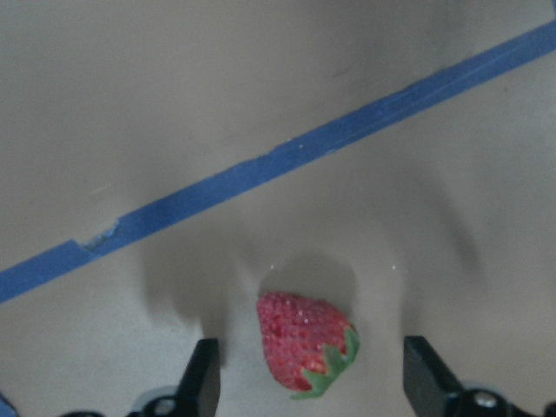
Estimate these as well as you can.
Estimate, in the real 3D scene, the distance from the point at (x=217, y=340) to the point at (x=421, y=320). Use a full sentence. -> The distance of the point at (x=217, y=340) from the point at (x=421, y=320) is about 8.0 cm.
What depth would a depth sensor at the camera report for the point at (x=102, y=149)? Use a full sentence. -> The point at (x=102, y=149) has a depth from the camera of 13.4 cm.
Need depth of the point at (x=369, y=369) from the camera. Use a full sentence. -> By my estimate, the point at (x=369, y=369) is 16.0 cm from the camera.
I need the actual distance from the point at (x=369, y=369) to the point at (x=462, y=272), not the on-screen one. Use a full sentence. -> Taking depth into account, the point at (x=369, y=369) and the point at (x=462, y=272) are 5.3 cm apart.
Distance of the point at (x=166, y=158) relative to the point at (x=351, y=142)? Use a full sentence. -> From the point at (x=351, y=142) to the point at (x=166, y=158) it is 6.4 cm.
